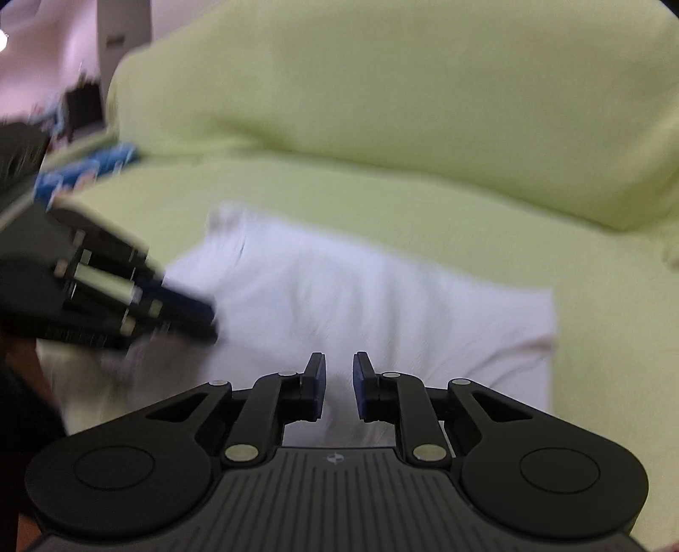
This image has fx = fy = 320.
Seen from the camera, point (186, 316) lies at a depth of 16.4 cm.
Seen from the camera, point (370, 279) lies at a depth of 22.7 cm.
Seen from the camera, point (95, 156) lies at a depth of 83.9 cm.
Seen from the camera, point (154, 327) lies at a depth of 14.5 cm.
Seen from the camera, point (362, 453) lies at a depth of 5.8 cm.
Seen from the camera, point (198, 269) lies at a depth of 25.3 cm.
